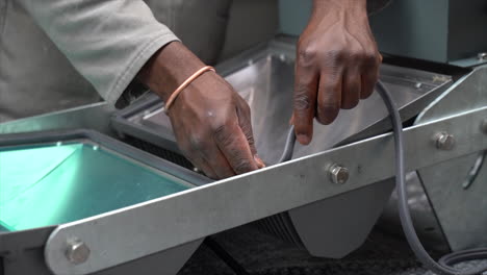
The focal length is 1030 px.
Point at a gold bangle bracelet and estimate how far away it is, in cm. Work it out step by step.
Pixel: (185, 85)
Opposite edges: (164, 106), (210, 66)
Size in pixels = √((210 − 164)² + (106 − 66)²) = 61 px
Actual size ≈ 6.5 cm
Distance = focal length × actual size ÷ size in pixels = 1030 × 6.5 ÷ 61 = 109.8 cm
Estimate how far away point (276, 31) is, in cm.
158.1
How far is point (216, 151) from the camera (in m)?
1.06
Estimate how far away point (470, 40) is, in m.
1.31
